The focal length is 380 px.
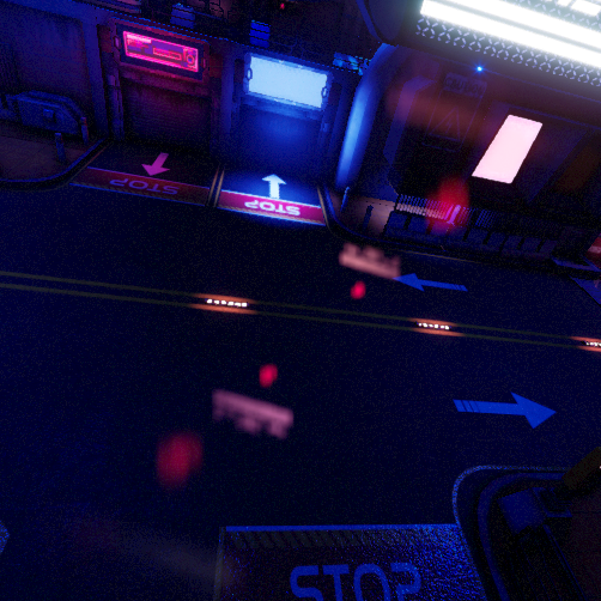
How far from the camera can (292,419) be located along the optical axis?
792 centimetres

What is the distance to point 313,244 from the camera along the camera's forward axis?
14394mm

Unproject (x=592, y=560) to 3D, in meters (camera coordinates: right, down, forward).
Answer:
(5.26, 4.70, 6.32)

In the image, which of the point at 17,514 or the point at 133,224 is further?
the point at 133,224

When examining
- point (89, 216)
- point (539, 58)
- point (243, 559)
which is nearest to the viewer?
point (539, 58)

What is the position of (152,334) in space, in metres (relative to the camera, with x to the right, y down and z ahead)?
(-3.46, 0.84, 9.20)

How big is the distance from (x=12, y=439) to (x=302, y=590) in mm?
5406

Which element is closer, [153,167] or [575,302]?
[575,302]

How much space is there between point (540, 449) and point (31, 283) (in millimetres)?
12903

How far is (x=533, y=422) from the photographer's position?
9.10m

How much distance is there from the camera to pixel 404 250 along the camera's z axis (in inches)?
611

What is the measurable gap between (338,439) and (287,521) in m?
1.96

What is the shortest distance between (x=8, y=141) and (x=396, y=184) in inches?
730

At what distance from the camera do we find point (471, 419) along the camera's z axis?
880 cm

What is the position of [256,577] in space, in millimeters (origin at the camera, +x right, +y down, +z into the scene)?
(-648, 4167, 5502)

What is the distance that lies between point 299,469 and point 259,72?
1639 cm

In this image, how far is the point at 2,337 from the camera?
8.36 m

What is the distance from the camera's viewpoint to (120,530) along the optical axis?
5.74m

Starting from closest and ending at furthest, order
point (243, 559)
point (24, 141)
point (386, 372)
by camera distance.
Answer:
point (243, 559) < point (386, 372) < point (24, 141)

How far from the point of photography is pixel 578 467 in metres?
5.52

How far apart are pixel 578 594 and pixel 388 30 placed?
6.81 metres

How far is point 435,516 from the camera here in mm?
6716

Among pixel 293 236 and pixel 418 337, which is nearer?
pixel 418 337
